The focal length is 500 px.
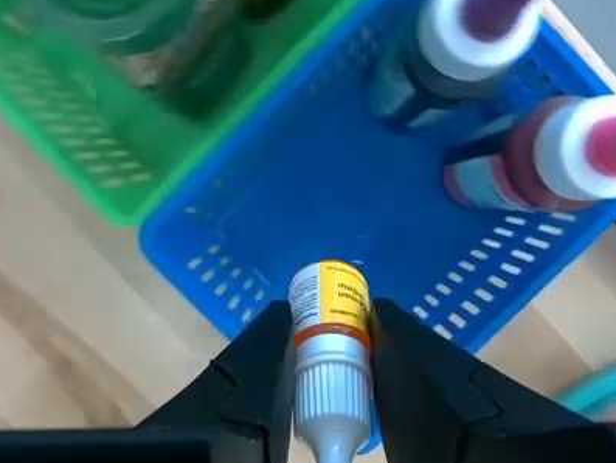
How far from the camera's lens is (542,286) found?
0.577ft

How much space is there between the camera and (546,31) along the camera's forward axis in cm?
16.7

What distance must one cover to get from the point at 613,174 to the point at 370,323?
8.0cm

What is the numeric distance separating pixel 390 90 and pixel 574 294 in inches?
5.29

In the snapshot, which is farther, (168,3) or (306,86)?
(306,86)

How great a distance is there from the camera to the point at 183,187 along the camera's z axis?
17.0cm

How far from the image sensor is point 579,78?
6.85 inches

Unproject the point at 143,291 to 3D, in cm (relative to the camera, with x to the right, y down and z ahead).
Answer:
(-7.6, 2.8, 23.0)

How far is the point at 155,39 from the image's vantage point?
125 mm

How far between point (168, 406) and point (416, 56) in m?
0.122

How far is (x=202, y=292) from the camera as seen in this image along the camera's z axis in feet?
0.576

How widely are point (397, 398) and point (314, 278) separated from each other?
0.031 meters

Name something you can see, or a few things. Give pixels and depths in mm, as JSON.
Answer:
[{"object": "small yellow-labelled bottle", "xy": [331, 345], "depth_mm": 91}, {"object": "blue bin", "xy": [340, 212], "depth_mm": 230}, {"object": "green bin", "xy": [78, 120], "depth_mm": 205}]

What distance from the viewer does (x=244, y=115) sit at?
0.170 metres

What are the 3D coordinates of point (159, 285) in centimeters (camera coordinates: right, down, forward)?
(-6.9, 2.5, 23.1)

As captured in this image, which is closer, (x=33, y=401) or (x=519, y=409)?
(x=519, y=409)

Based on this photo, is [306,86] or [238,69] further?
[238,69]

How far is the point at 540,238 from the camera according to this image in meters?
0.190
